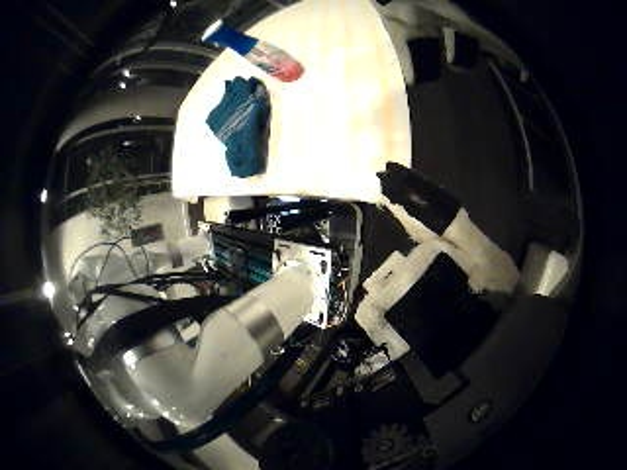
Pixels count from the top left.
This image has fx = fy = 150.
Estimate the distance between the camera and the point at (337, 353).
951mm
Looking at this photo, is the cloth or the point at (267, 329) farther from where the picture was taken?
the cloth
